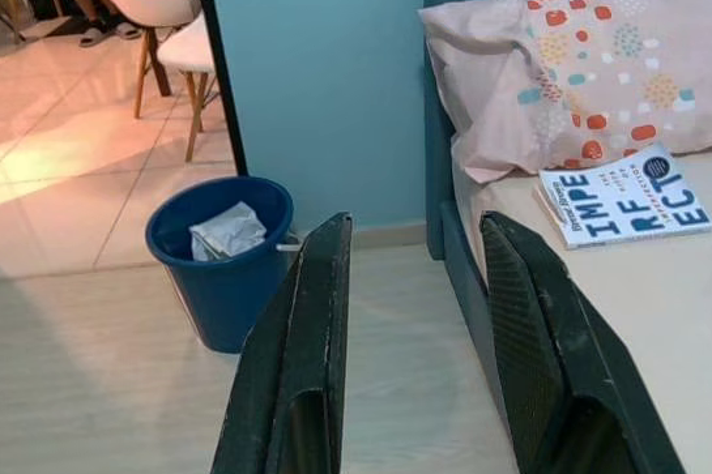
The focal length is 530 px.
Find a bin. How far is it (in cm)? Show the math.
Position in the image: (225, 293)
Endpoints: (178, 289), (287, 228)
Size in pixels = sqrt((287 - 178)^2 + (289 - 228)^2) = 125 px
Actual size: about 24.1 cm
Distance from the camera = focal length * actual size / size in pixels = 530 * 24.1 / 125 = 102.2 cm
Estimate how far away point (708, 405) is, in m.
0.503
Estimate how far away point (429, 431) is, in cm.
92.1
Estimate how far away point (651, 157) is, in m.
0.772
